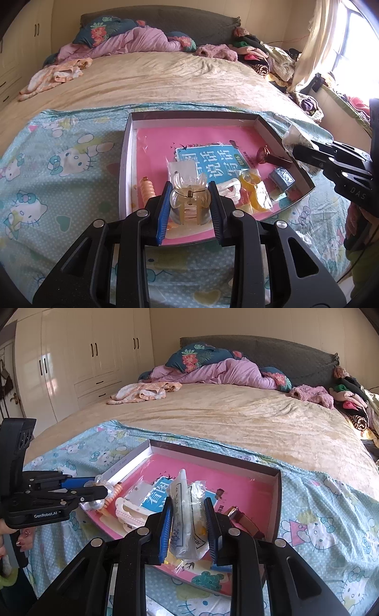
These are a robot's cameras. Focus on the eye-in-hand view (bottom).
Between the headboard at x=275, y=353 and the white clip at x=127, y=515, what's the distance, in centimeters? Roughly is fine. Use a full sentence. Between the headboard at x=275, y=353 and the white clip at x=127, y=515, the distance is 200 centimeters.
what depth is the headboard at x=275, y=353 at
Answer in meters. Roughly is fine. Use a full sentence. The headboard at x=275, y=353 sits 1.24 meters from the camera.
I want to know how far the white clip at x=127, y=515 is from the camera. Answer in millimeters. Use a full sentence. The white clip at x=127, y=515 sits 200 millimeters from the camera.
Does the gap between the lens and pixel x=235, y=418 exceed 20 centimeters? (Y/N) Y
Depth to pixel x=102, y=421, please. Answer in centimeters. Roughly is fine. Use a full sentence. The distance between the lens and pixel x=102, y=421 is 66 centimeters.
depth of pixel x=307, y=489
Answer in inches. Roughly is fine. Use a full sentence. Seen from the camera, pixel x=307, y=489 lies at a depth of 10 inches.
